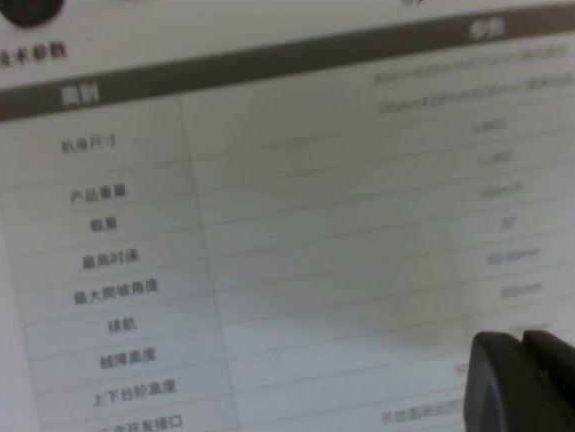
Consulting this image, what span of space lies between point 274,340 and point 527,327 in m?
0.061

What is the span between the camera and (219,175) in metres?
0.141

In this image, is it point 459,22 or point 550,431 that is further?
point 459,22

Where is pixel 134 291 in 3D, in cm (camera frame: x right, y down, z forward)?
(-3.5, 1.7, 13.8)

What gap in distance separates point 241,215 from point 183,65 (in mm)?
37

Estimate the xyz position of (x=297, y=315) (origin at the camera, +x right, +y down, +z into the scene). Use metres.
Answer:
(0.002, 0.023, 0.142)

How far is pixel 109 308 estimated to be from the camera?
138 mm

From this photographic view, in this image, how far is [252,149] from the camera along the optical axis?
0.142 m

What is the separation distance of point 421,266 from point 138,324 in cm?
6.8

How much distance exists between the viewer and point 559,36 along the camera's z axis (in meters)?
0.152

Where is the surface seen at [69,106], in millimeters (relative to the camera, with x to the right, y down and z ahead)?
(-50, -25, 138)

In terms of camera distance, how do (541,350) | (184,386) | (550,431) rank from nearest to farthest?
(550,431), (541,350), (184,386)

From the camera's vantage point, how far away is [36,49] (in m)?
0.139

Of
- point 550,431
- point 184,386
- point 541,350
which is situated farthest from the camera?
point 184,386

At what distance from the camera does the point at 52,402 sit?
0.136 meters

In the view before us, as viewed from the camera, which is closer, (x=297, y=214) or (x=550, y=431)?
(x=550, y=431)

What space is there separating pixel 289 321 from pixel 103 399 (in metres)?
0.046

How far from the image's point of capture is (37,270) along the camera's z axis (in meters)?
0.136

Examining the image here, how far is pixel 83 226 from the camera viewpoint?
138 mm

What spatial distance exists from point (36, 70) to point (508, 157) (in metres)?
0.113

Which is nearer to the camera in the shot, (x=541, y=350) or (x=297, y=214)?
(x=541, y=350)

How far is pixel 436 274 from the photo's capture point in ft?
0.477
